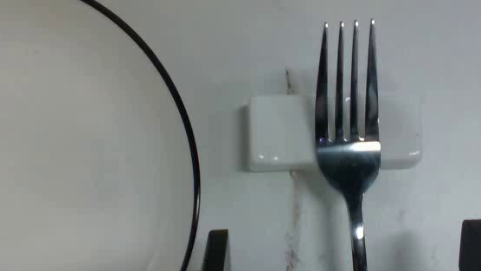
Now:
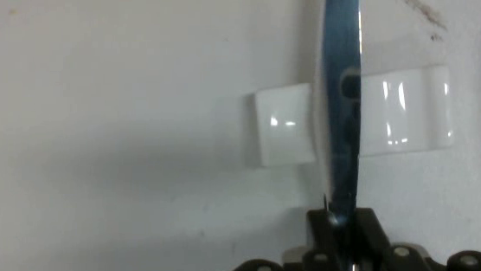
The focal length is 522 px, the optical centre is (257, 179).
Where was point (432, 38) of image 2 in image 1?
out of view
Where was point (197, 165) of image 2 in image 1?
out of view
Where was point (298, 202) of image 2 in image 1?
out of view
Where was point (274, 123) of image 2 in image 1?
out of view
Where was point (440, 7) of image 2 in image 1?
out of view
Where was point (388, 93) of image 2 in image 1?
out of view
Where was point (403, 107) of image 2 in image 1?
out of view
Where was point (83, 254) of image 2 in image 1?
out of view
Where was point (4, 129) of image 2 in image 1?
out of view
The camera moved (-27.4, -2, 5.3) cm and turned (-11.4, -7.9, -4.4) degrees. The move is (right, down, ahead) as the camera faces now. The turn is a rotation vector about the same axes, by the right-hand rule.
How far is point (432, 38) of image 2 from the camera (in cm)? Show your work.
Same point in image 1: out of view, so can't triangulate
Depth ≈ 20.9 cm
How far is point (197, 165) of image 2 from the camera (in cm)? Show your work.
Same point in image 1: out of view, so can't triangulate
Depth ≈ 22.6 cm
